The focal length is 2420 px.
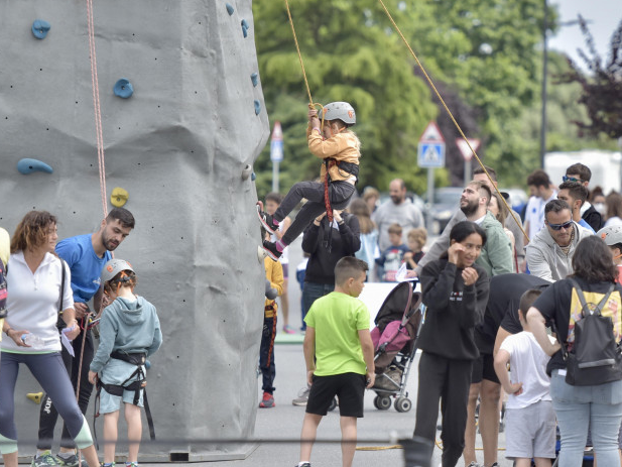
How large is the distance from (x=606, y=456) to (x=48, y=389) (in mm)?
3369

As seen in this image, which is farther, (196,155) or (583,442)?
(196,155)

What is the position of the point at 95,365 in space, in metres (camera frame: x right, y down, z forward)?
(-1.39, 0.85, 15.61)

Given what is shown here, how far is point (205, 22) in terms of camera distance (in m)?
17.5

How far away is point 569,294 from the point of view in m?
13.5

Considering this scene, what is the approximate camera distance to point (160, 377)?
17.1 m

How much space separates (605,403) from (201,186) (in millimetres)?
4852

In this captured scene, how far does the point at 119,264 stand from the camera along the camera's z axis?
15.8 m

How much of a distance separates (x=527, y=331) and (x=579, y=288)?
5.17 ft

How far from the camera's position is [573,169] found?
21.6 metres

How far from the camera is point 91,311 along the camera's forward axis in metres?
16.2

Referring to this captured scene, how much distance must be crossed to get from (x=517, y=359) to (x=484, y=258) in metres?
2.73

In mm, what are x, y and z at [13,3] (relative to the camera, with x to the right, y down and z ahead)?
(-2102, -1625, 17114)

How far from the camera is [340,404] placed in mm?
15974

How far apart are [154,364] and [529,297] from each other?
10.6 feet

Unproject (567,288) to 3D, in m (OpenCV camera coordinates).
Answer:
(1.44, 0.31, 13.55)

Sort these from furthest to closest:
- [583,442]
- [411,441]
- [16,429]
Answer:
[16,429], [583,442], [411,441]

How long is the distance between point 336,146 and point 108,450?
302 inches

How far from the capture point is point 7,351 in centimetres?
1443

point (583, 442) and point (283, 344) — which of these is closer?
point (583, 442)

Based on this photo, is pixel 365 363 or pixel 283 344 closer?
pixel 365 363

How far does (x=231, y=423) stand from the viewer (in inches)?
692

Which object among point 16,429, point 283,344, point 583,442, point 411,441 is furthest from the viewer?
point 283,344
